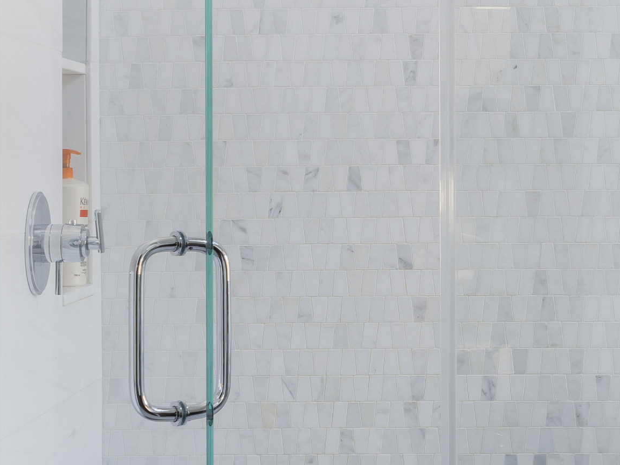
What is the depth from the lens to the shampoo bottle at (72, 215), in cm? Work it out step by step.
Edge pixels: (78, 149), (76, 291)
Physical span parallel to the image plane ≈ 17.9 cm
Span in pixels = sqrt((78 - 76)^2 + (291 - 149)^2) = 142 px
Focal length ≈ 1320 px
Distance = focal length * physical span / span in pixels = 1320 * 17.9 / 142 = 166.4 cm
